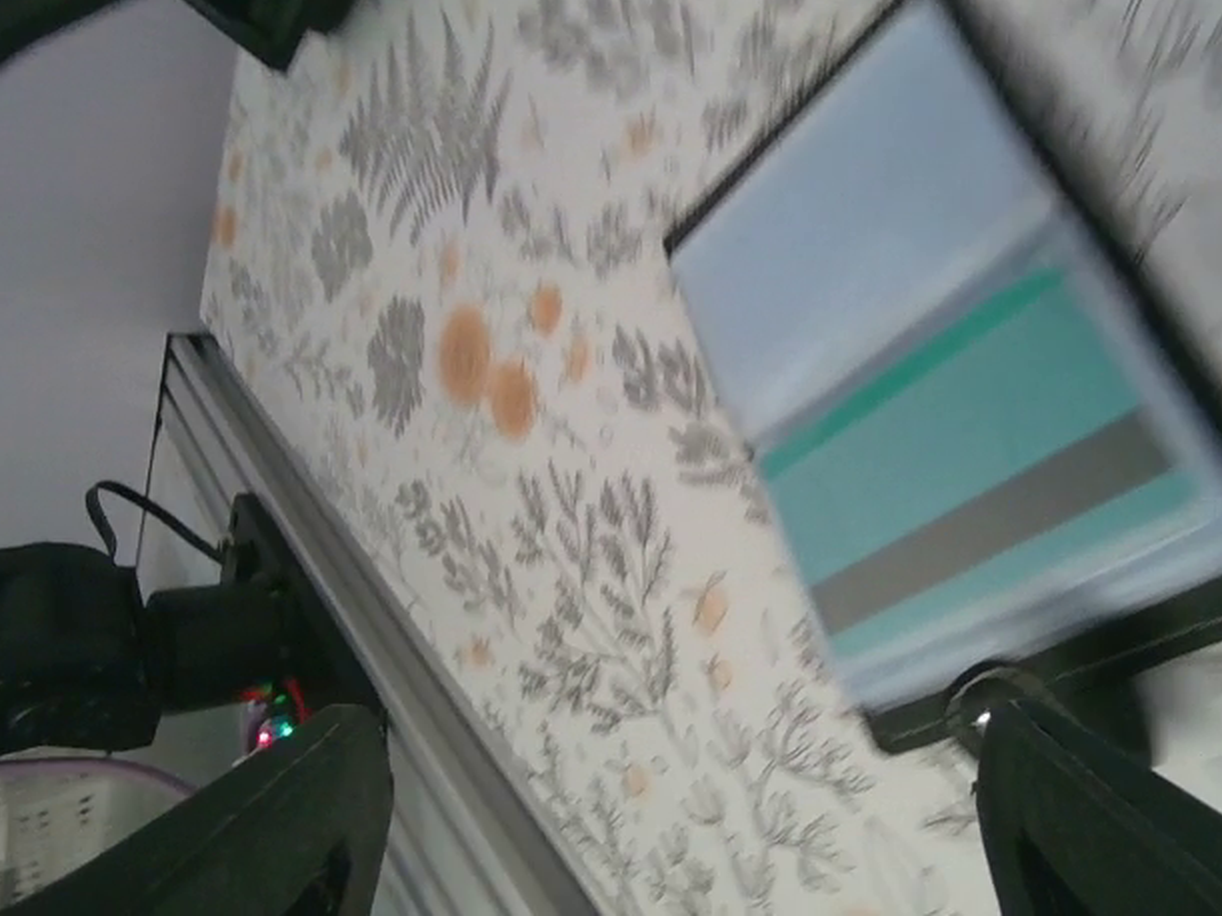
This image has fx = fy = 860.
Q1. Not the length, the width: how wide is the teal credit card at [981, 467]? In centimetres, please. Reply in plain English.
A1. Approximately 5.6 cm.

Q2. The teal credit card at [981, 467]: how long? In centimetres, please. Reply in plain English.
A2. 8.5 cm, roughly.

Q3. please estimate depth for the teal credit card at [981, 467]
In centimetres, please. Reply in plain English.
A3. 17.7 cm from the camera.

